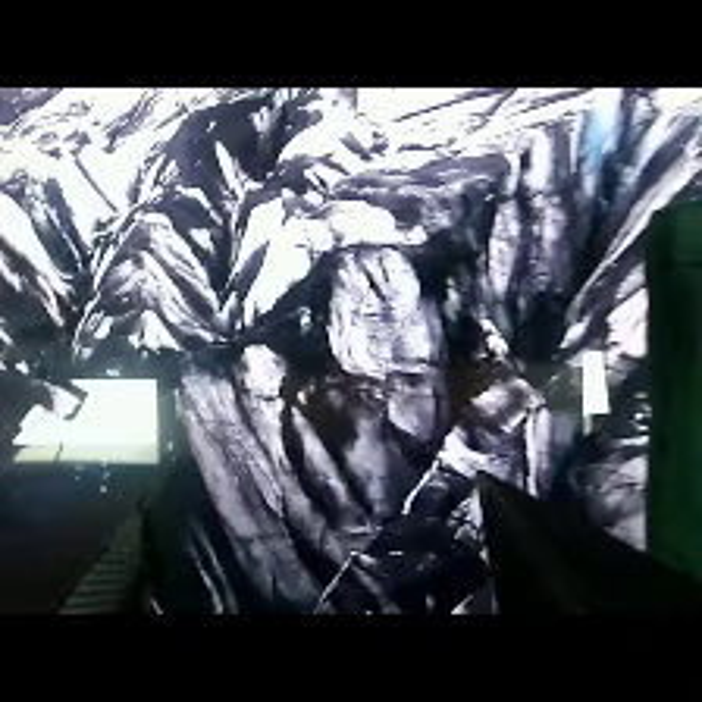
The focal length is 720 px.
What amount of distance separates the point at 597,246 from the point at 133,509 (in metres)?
0.370

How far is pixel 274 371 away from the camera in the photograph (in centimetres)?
45.7

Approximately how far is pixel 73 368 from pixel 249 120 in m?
0.190

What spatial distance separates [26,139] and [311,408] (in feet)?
0.795

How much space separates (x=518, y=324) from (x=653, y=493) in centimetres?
13.7

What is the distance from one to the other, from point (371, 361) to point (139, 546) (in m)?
0.300

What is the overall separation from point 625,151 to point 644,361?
0.420 ft

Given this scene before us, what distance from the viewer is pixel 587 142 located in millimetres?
435

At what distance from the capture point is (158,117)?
17.34 inches

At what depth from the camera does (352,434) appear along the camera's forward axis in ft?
1.510

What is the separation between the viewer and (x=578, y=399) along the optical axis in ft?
1.487

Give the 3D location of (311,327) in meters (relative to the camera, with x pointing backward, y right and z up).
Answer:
(-0.453, 0.004, 0.039)

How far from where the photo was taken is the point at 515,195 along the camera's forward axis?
43.9 cm

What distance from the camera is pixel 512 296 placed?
44.7 centimetres

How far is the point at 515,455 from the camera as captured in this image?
0.458 meters

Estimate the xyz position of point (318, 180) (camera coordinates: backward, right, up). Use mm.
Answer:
(-442, 8, 129)

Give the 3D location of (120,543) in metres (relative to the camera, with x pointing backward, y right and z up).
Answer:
(-0.157, -0.040, -0.034)

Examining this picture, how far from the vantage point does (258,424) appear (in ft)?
1.513
